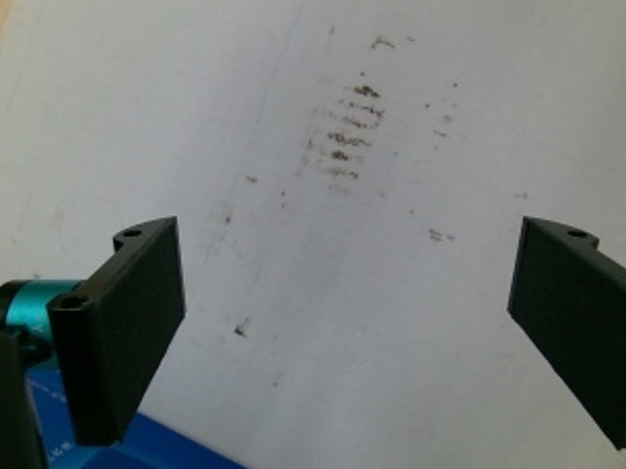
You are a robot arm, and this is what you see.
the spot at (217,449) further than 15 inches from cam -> no
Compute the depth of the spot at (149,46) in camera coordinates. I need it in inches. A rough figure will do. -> ~12 inches
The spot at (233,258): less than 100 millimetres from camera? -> no
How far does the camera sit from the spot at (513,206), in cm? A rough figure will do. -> ~28 centimetres
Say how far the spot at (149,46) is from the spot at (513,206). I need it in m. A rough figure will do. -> ~0.27 metres
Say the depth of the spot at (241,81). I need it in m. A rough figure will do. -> ~0.30 metres
